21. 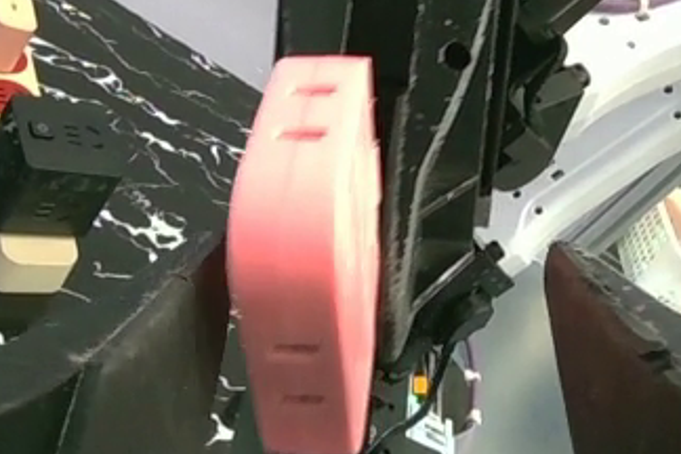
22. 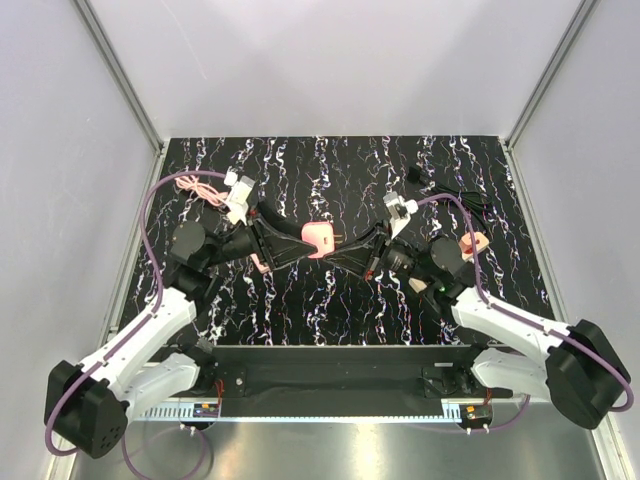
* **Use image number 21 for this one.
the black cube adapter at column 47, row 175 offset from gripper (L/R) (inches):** left by 8
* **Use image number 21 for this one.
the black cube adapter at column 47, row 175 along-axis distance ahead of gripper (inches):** 8
